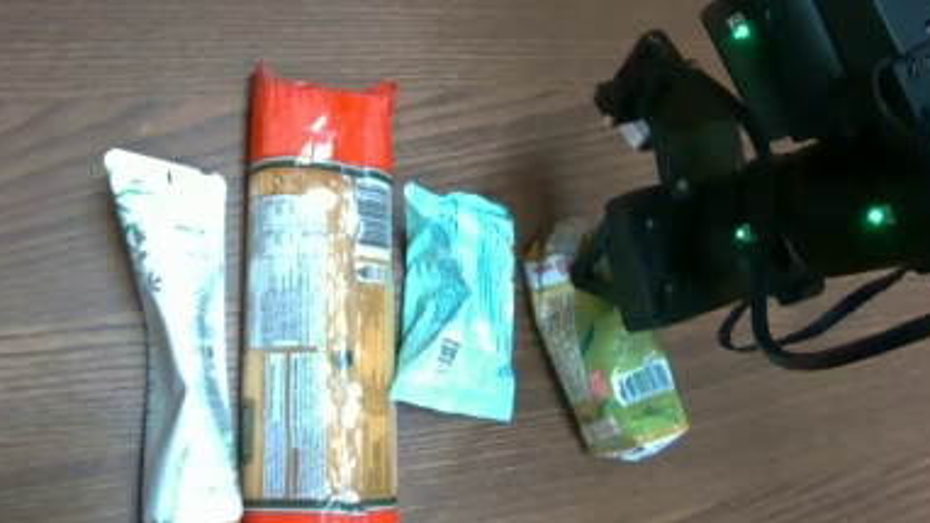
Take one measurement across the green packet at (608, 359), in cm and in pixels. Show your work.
Physical size ≈ 14.6 cm
Edge pixels: (554, 230), (649, 457)
Apparent size = √((649 - 554)² + (457 - 230)²) = 246 px
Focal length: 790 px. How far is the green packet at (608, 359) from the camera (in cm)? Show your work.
Depth = focal length · physical size / apparent size = 790 · 14.6 / 246 = 46.9 cm
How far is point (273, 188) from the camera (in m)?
0.422
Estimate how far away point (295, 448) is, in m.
0.403
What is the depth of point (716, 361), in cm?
53.0
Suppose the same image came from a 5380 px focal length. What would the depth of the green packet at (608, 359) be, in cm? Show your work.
Depth = focal length · physical size / apparent size = 5380 · 14.6 / 246 = 319.3 cm
